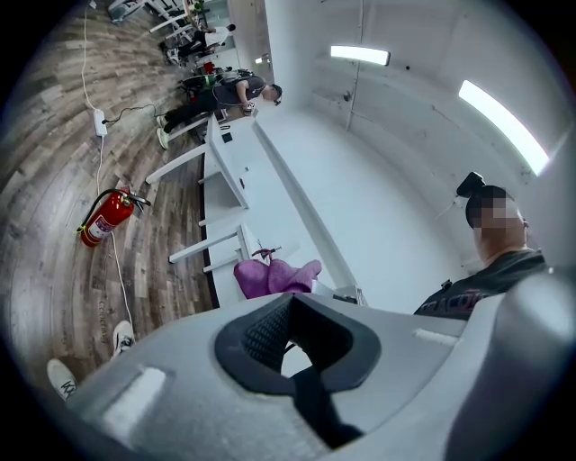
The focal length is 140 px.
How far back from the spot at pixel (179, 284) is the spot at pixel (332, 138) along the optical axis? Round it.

1.2 m.

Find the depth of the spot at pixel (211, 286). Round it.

1.3 m.

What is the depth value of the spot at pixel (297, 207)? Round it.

1.7 m.

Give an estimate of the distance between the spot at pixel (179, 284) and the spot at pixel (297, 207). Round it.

1.5 m.

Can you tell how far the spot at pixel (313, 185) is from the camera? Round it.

1.7 m.

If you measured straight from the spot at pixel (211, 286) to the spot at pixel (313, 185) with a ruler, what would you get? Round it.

1.7 m.

